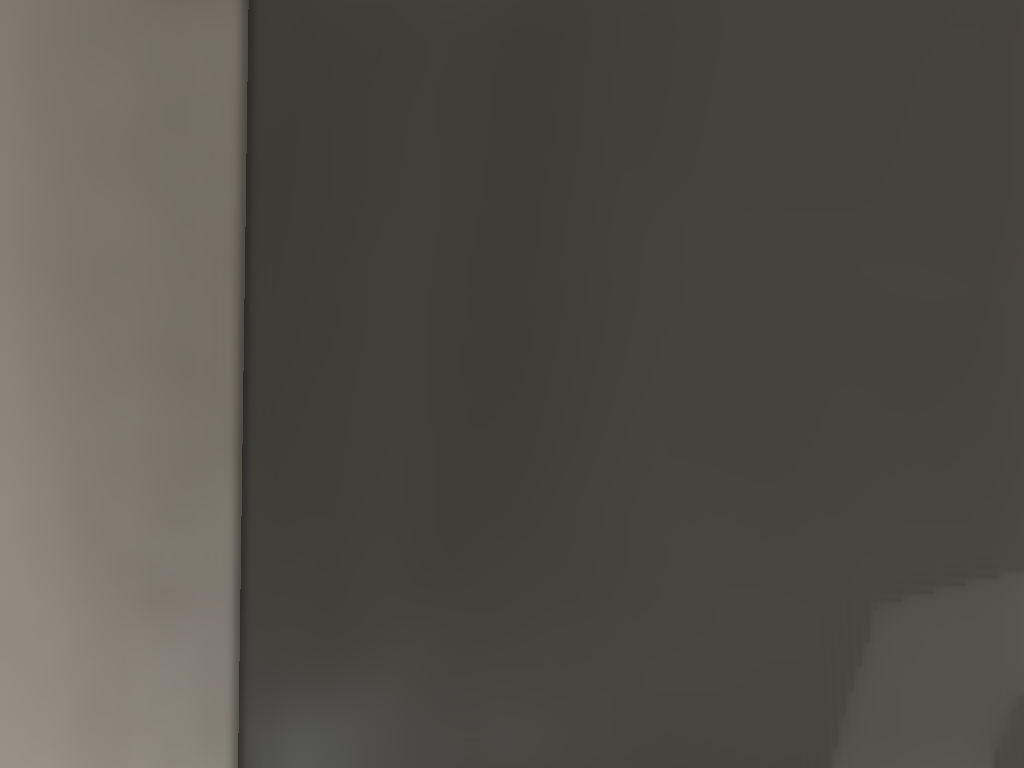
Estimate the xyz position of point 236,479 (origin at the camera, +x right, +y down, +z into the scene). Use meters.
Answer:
(-0.122, 0.042, 0.354)

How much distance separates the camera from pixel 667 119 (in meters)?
0.17

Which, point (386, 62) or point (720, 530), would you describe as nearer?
point (720, 530)

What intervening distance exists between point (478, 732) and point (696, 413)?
0.14 metres

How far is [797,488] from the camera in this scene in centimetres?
15.4

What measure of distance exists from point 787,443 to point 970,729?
5.7cm

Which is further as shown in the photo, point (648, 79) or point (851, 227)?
point (648, 79)

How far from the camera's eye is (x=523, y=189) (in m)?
0.20

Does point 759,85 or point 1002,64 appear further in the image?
point 759,85

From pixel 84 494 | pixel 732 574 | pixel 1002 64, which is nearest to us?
pixel 1002 64

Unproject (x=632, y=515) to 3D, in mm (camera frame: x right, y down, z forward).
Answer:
(28, 31, 187)

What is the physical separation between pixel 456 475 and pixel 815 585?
11.2 centimetres

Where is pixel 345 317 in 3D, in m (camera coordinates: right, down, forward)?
(-0.057, -0.023, 0.272)

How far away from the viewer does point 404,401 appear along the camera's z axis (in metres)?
0.25

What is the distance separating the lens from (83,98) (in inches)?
10.61

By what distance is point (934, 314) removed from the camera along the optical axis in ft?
0.43

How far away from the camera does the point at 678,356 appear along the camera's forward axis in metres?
0.17

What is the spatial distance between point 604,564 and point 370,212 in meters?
0.13

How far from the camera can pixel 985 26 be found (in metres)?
0.12

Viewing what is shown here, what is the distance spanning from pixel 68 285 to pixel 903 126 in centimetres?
27.0

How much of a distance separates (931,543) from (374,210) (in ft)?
0.60

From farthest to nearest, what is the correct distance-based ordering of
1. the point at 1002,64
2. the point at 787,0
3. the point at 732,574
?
the point at 732,574, the point at 787,0, the point at 1002,64

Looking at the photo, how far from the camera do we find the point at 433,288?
0.23 metres
